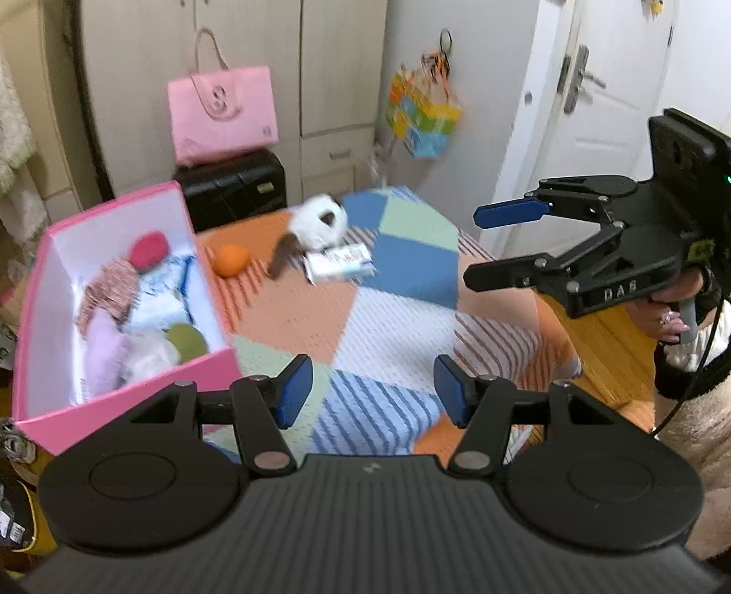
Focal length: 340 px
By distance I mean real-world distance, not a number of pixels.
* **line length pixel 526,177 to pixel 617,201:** 84.1 centimetres.
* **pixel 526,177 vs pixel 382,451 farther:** Pixel 526,177.
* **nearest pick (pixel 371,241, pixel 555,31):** Pixel 371,241.
